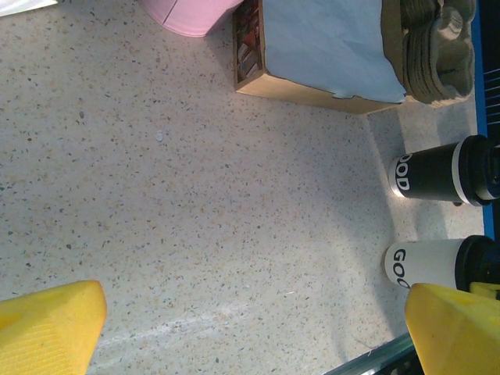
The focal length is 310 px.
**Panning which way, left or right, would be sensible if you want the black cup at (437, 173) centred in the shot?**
right

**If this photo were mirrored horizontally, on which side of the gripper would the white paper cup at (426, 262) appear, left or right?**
left

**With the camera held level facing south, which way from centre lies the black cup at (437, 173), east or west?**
west

